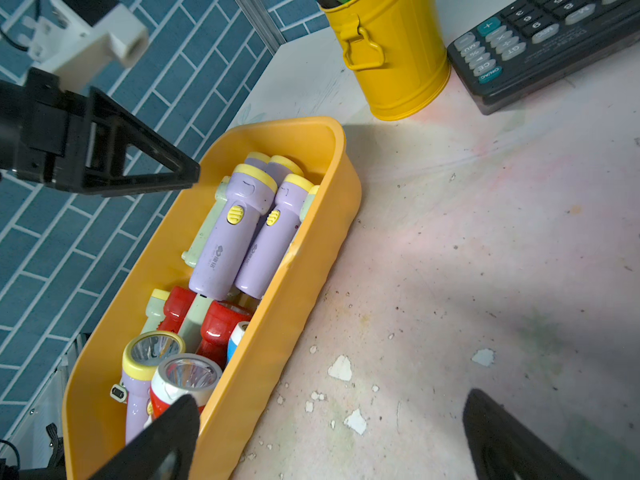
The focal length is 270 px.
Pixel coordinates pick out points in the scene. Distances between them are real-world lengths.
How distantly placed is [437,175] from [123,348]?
38.3 cm

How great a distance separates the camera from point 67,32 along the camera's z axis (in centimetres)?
19.9

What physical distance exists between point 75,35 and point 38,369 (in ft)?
1.94

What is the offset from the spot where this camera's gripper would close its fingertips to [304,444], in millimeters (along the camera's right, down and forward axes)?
(-14, 91, 107)

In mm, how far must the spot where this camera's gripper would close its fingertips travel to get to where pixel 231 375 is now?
104

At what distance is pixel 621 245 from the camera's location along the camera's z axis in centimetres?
15.4

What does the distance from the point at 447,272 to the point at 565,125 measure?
0.14 meters

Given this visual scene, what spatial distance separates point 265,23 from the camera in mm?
626

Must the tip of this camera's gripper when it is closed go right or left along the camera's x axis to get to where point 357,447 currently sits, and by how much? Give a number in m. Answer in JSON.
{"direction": "right", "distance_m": 0.024}

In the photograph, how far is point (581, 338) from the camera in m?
0.14

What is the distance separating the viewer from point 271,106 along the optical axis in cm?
50.9

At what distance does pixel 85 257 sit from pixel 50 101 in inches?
17.32

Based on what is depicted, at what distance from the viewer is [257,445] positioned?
22.1 centimetres

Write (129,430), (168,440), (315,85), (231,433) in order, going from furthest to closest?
(315,85) > (129,430) > (231,433) > (168,440)

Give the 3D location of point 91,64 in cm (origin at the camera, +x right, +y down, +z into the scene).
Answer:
(-16.4, -11.7, 20.0)

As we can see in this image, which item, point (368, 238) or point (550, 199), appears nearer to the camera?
point (550, 199)

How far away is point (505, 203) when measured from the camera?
200 mm

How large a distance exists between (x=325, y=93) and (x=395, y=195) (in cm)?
24.3

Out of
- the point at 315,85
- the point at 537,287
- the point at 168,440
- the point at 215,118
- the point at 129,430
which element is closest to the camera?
the point at 168,440

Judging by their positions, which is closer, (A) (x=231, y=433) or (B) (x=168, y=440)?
(B) (x=168, y=440)

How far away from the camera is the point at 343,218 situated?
9.46 inches

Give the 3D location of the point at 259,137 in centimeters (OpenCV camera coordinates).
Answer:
(-7.1, -11.3, 32.6)

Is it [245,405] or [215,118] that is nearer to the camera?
[245,405]

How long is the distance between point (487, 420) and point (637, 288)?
14.0 centimetres

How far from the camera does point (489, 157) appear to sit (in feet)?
0.73

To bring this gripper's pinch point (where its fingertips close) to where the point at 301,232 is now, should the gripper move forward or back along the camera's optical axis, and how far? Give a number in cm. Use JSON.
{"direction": "forward", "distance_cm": 10.5}

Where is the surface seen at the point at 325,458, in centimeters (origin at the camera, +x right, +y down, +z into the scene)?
(0.4, 14.6, 18.9)
